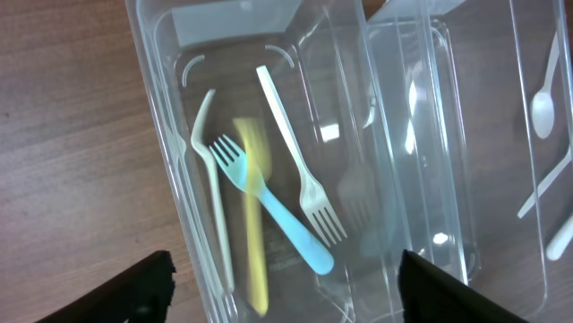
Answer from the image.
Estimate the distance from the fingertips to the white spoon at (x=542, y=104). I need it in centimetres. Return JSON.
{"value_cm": 40.1}
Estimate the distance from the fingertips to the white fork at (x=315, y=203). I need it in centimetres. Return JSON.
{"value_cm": 18.1}
